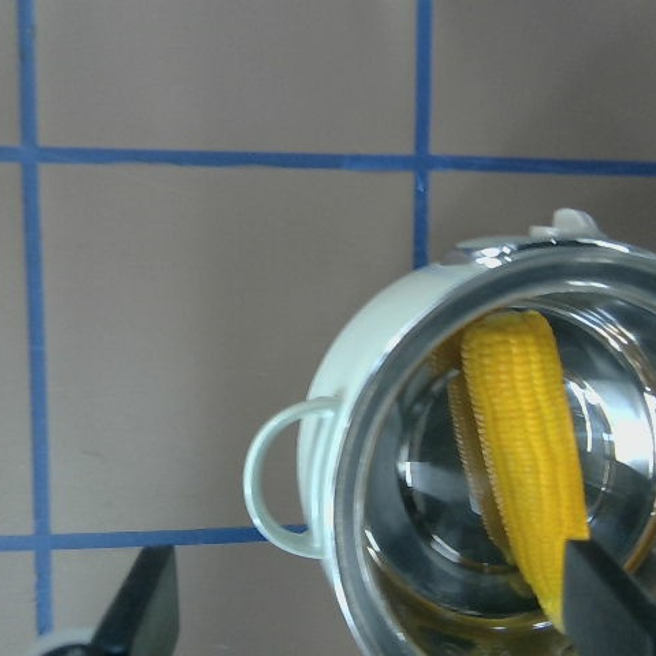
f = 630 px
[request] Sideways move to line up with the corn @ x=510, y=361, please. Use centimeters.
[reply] Probably 8.6 cm to the right.
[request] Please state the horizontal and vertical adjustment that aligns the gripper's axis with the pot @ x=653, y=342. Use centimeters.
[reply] Go 17.0 cm to the right and 3.2 cm up.
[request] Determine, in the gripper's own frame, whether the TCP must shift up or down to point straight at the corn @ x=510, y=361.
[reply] It's up.
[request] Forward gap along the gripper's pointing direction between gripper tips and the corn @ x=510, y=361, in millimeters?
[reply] 162 mm forward.
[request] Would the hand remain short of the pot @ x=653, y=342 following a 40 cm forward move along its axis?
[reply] no
